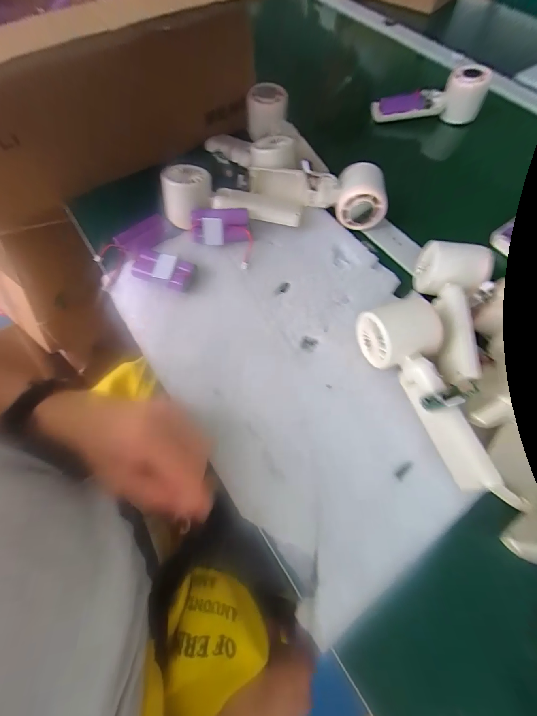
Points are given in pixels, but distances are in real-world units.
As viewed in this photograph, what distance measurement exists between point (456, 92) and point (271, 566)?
29.04 inches

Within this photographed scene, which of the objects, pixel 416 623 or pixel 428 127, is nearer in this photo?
pixel 416 623

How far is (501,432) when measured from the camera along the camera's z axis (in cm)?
25.2

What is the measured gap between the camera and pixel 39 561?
7.92 inches

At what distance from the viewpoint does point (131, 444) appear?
201 millimetres

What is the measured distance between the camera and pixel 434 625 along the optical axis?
0.994 ft

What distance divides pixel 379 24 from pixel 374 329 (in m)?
0.865

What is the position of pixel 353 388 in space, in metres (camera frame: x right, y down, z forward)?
(0.082, 0.029, 0.288)

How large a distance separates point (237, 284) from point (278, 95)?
30.4 cm

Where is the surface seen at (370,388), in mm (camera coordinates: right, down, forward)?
(98, 29, 286)

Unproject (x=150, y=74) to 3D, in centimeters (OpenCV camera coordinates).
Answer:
(-12.8, -30.8, 32.5)

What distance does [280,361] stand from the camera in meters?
0.303

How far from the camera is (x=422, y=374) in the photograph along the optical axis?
10.01 inches

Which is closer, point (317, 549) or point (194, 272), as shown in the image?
point (317, 549)

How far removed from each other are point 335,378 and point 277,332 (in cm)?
7.8

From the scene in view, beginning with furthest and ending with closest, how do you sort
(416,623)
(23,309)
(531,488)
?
(23,309) > (416,623) > (531,488)

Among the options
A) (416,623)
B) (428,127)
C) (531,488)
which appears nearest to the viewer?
(531,488)

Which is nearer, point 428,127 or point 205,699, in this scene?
point 205,699

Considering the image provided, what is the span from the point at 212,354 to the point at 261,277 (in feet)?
0.361

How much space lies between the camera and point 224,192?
358 mm

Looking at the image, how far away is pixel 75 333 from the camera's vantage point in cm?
63.3

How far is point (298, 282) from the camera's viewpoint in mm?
343
